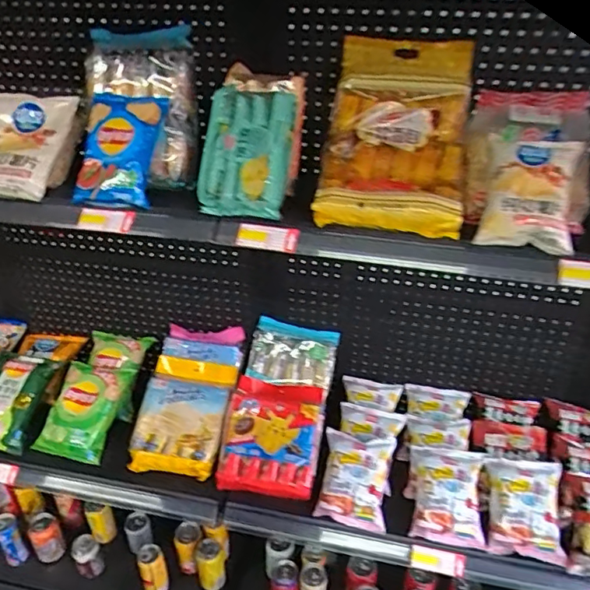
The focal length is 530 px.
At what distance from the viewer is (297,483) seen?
3.353ft

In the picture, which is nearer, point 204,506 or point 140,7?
point 140,7

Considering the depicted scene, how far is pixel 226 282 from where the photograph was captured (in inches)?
46.35

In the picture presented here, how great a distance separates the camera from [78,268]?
1231 millimetres

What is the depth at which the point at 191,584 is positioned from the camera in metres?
1.200

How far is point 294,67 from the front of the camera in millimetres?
934

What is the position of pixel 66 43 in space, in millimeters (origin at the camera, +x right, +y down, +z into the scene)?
(-418, -459, 965)

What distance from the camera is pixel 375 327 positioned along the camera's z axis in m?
1.161

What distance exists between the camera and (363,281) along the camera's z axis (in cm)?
110.9

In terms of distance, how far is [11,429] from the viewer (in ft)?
3.733

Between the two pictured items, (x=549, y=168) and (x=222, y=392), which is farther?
(x=222, y=392)

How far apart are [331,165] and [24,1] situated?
627mm

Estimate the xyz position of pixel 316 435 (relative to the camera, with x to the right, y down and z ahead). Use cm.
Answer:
(4.3, 28.5, 107.1)

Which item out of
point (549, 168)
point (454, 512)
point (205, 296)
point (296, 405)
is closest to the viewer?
point (549, 168)

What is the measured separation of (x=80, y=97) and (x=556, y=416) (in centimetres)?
115.2

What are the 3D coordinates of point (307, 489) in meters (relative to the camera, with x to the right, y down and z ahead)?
(0.025, 0.377, 1.021)

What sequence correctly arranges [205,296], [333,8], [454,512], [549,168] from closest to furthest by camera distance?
[549,168]
[333,8]
[454,512]
[205,296]

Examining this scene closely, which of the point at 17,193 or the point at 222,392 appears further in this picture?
the point at 222,392

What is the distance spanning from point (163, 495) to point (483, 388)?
2.363ft

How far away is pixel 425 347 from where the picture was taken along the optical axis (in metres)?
1.158

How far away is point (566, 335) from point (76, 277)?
1.084 m

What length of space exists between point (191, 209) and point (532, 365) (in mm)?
775

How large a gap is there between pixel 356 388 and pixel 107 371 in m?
0.568
